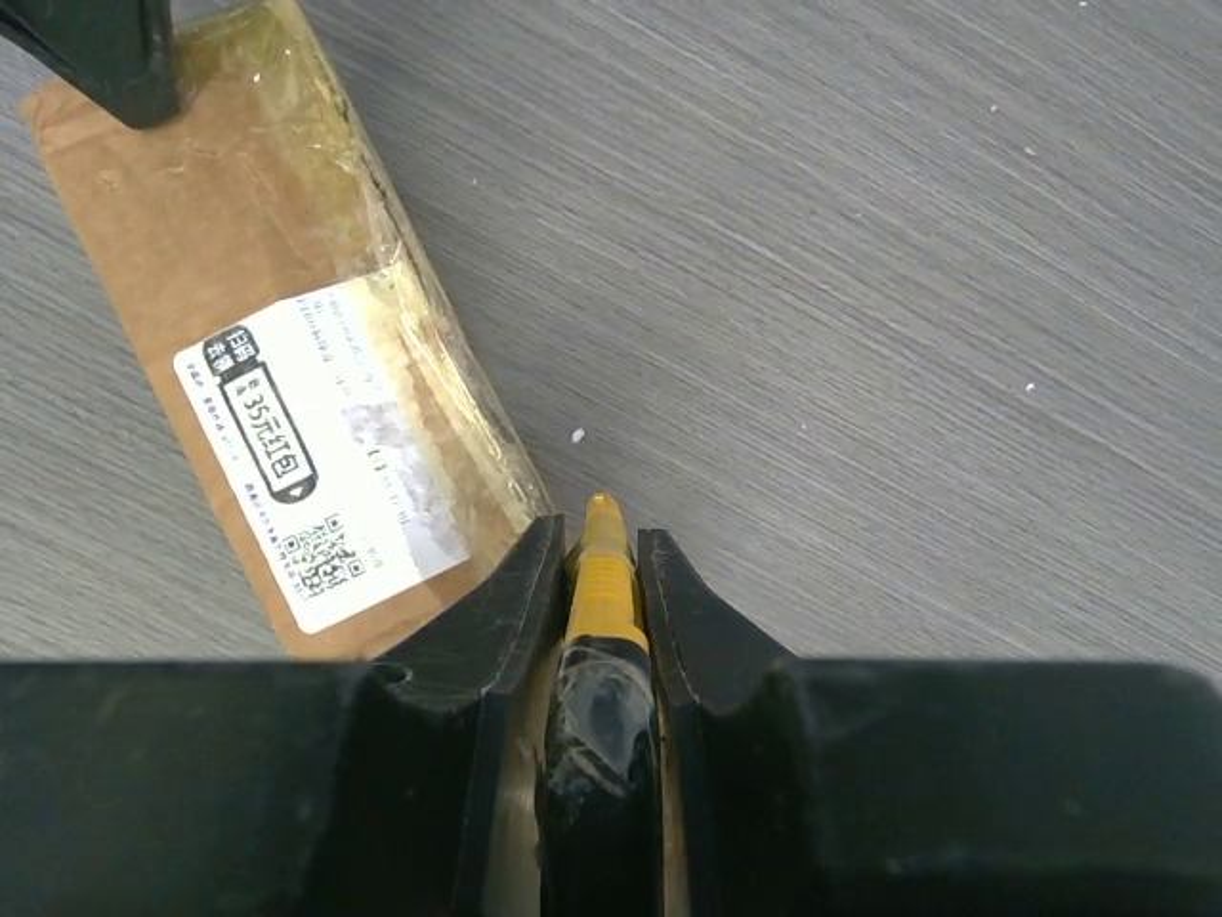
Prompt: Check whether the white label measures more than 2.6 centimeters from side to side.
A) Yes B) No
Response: A

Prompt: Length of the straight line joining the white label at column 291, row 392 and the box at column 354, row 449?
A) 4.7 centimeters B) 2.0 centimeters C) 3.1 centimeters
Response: B

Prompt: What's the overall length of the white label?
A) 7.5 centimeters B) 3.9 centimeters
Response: A

